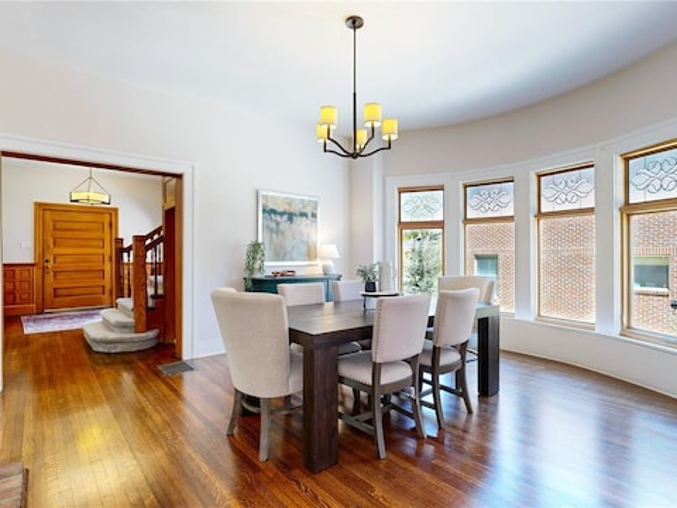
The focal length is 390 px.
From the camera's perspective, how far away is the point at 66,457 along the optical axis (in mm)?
2268

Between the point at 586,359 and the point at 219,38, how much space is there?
14.7 ft

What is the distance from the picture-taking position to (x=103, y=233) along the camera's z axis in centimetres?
813

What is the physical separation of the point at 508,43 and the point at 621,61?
1.15 metres

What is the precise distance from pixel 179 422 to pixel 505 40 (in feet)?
12.3

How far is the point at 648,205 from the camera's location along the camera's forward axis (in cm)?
343

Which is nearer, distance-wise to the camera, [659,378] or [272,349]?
[272,349]

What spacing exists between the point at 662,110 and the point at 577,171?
1015 mm

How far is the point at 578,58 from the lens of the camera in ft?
10.9

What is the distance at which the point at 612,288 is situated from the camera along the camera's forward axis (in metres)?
3.70

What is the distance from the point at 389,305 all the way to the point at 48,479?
6.60 ft

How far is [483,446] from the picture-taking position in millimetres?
2345

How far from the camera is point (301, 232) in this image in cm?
528

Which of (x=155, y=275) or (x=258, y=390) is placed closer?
(x=258, y=390)

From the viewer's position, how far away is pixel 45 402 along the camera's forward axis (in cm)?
309

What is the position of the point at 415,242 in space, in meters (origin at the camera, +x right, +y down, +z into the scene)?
(1.10, -0.17, 5.54)

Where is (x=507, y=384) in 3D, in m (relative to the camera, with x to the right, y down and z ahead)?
(1.51, 1.17, 3.45)

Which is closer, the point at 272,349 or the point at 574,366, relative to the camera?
the point at 272,349

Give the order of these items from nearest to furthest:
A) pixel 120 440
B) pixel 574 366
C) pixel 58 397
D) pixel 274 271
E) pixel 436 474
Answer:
pixel 436 474 → pixel 120 440 → pixel 58 397 → pixel 574 366 → pixel 274 271

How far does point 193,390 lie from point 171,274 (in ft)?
6.68

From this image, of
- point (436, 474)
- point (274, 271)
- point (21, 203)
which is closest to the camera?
point (436, 474)

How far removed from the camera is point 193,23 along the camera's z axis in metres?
2.93

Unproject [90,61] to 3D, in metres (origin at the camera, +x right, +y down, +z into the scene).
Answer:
(-2.20, -1.72, 3.54)
